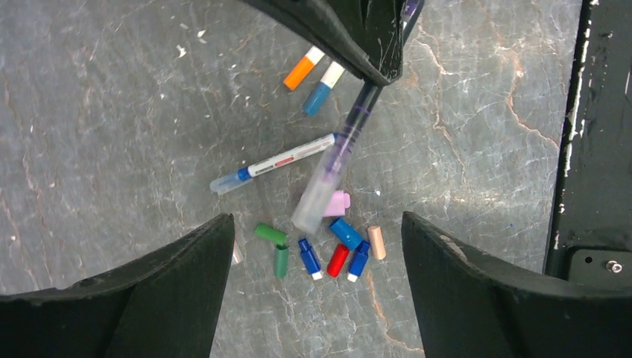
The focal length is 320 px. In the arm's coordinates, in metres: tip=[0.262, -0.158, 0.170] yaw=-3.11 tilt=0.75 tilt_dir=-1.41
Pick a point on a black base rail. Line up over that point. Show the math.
Black base rail: at (589, 149)
Spot straight below the gripper: (318, 217)
Offset right in the picture ≈ 0.223 m
Offset up in the picture ≈ 0.025 m
Picture right, in the arm's axes = (cos(yaw), sin(yaw)) = (cos(-3.11), sin(-3.11)) = (-1.000, -0.032)
Picture up, in the arm's axes = (-sin(yaw), cos(yaw)) = (0.032, -1.000)
Move = offset right * picture right + offset up * picture up = 0.223 * (-1.000, -0.032) + 0.025 * (0.032, -1.000) = (-0.222, -0.032) m
Target = tip + move = (0.262, -0.158) + (-0.222, -0.032) = (0.040, -0.190) m
Distance to move = sqrt((-0.222)^2 + (-0.032)^2) = 0.224 m
Lined up already (within 0.02 m)? 0.224 >= 0.02, so no
